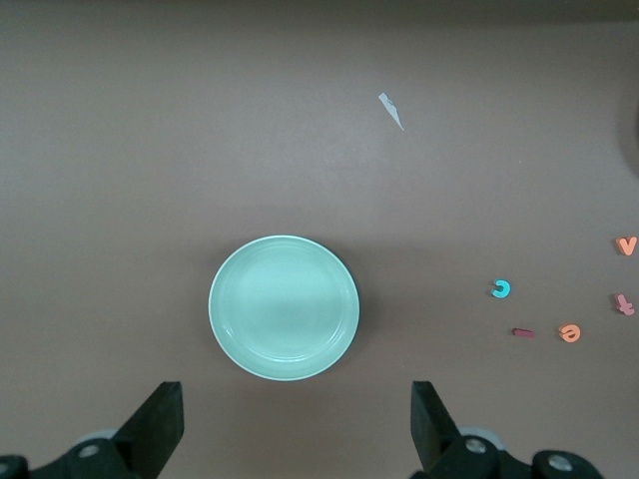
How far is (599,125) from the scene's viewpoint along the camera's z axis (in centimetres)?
49.7

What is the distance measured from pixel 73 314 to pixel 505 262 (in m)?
0.60

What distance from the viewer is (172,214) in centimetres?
51.6

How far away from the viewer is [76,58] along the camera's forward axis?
49.0cm

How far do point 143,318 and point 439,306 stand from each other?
411mm

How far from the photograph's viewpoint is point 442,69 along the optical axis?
489 mm

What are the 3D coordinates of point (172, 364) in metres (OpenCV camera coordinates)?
(-0.213, 0.171, 0.544)

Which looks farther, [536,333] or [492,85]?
[536,333]

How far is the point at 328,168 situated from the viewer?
1.663ft

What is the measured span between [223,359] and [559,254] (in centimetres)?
48.4

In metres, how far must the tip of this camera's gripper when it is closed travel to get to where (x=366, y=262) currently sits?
0.37

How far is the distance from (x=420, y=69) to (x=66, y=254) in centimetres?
53.2

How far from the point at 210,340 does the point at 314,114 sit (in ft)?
1.11

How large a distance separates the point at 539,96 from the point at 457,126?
111 mm

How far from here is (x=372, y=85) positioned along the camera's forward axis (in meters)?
0.49

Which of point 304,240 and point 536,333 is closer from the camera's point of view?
point 304,240

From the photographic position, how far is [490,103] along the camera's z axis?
494 millimetres

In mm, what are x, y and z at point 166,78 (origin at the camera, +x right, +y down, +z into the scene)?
(-200, -212, 492)

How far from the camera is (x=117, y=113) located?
49.9 cm

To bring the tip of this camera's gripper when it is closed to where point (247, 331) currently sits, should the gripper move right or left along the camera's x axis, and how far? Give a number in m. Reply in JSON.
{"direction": "left", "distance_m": 0.093}

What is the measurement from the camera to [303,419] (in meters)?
0.55

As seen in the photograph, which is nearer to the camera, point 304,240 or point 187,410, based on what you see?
point 304,240

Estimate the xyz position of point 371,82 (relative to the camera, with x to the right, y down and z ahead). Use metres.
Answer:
(0.063, -0.206, 0.492)

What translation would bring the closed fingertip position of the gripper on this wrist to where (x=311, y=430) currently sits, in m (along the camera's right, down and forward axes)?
(-0.006, 0.208, 0.392)

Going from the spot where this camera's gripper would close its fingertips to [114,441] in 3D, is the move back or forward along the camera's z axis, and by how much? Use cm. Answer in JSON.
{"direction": "back", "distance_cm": 5.2}
